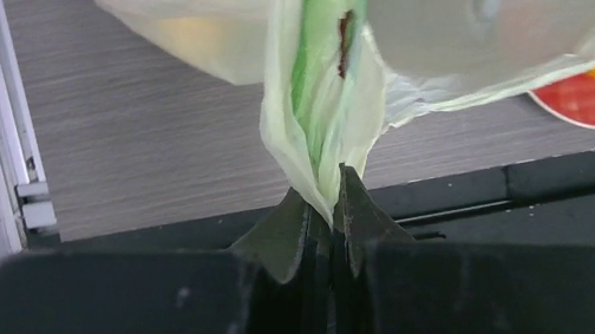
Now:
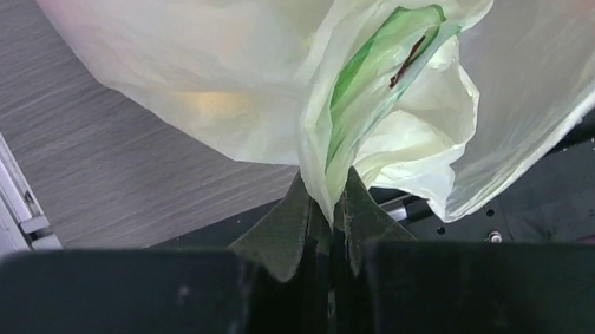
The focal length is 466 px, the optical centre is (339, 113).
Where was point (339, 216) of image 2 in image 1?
on the gripper
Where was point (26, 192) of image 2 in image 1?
[30, 158]
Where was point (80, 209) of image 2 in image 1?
[81, 183]
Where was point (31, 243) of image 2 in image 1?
[21, 207]
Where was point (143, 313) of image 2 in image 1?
on the gripper
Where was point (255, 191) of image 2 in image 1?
[243, 197]
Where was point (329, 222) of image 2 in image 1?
on the gripper
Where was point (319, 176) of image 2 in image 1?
moved
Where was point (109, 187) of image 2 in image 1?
[113, 168]
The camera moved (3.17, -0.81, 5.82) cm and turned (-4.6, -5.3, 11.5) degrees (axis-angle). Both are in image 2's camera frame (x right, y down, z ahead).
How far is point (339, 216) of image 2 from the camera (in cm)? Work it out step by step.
Match in image 1: it moves with the camera, so can't triangulate
Depth by eye: about 9.7 cm
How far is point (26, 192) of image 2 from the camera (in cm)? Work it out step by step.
Match in image 1: (30, 158)
Lens distortion: small
Without the rotation = (30, 158) rotated by (4.6, 5.3, -11.5) degrees = (101, 172)
Parallax in x = 101 - 26 = 75 px
Pixels from centre = 101 - 339 = -238 px
Depth = (focal length * move right - pixels from centre * move ahead) / parallax = (466 * 3.17 - (-238) * 5.82) / 75 = (1477.22 - (-1385.16)) / 75 = 2862.38 / 75 = 38.2 cm
